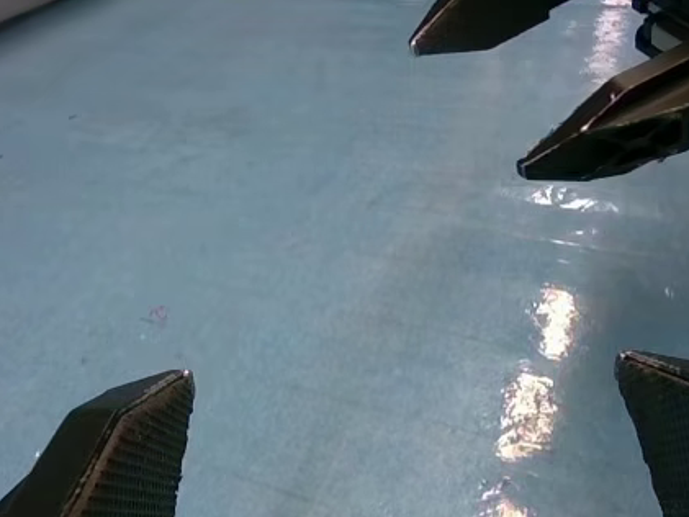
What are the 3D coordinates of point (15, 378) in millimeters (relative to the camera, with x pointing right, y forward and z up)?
(-113, 219, -41)

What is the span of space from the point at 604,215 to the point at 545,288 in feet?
0.176

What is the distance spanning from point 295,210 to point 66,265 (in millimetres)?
100

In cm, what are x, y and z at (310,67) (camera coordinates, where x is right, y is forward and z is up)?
(-2.2, 42.6, 12.3)

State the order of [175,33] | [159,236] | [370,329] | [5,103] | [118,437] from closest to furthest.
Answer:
[118,437] < [370,329] < [159,236] < [5,103] < [175,33]

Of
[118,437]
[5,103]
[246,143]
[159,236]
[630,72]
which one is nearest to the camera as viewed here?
[118,437]

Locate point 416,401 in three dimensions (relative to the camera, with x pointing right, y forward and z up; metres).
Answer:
(0.023, 0.201, -0.045)

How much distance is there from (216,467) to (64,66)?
1.209 feet

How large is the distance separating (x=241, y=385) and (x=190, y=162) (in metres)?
0.158

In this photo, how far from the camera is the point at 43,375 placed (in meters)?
0.219

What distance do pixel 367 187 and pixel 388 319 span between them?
0.090 metres

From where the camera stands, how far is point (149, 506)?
0.268ft

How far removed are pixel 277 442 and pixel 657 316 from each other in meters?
0.135

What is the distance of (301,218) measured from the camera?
0.285 metres

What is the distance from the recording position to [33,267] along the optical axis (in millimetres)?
270

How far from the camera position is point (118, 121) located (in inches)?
14.96

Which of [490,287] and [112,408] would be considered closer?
[112,408]

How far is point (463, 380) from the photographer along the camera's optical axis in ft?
0.680

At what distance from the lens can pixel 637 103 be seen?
6.41 inches

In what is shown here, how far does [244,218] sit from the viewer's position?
0.945 ft

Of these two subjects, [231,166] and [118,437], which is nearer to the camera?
[118,437]

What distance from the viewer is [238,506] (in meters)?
0.173

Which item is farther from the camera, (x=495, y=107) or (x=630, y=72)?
(x=495, y=107)
